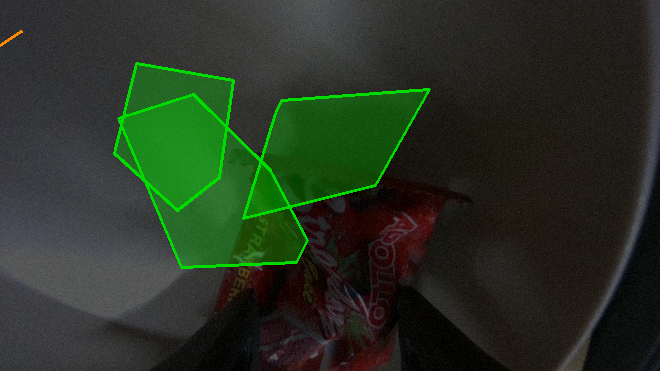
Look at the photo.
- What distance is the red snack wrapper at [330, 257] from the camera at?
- 78mm from the camera.
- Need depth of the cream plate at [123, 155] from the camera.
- I'd say 90mm.
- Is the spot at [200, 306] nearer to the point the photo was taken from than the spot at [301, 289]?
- no
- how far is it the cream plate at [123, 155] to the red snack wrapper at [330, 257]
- Somewhere around 63mm.
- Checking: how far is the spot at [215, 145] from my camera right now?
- 91mm from the camera.
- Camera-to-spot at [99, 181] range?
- 94mm or so.
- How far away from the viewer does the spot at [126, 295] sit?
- The spot at [126, 295] sits about 114mm away.
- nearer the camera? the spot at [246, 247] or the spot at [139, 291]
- Pretty sure it's the spot at [246, 247].
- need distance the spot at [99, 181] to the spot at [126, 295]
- Close to 44mm.
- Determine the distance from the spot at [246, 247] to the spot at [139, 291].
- Roughly 54mm.
